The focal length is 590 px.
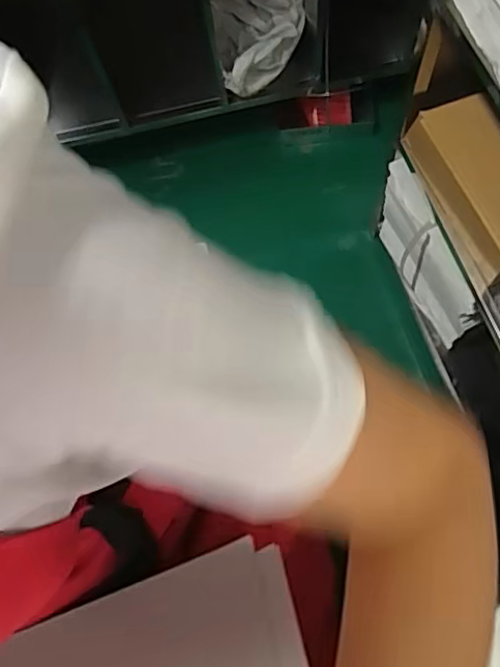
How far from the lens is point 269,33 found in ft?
3.708

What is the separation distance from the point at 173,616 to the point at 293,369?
0.259 metres

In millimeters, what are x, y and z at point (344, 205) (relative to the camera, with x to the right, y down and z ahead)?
(239, -325, 1416)

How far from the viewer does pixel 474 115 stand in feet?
2.780

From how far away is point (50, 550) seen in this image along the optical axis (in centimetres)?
30.1

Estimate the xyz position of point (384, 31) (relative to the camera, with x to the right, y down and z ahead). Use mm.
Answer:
(330, -744, 1288)

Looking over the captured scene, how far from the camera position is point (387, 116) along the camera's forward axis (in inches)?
56.76

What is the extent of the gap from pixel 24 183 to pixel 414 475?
0.205 meters

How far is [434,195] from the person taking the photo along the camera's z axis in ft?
3.038

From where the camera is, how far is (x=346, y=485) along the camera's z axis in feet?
0.890

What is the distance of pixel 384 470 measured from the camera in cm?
27.1

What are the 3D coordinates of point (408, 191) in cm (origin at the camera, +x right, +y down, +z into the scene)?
(28.9, -25.9, 100.4)

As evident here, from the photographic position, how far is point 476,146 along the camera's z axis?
0.839m

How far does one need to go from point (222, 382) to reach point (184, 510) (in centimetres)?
34.5

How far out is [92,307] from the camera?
159 mm
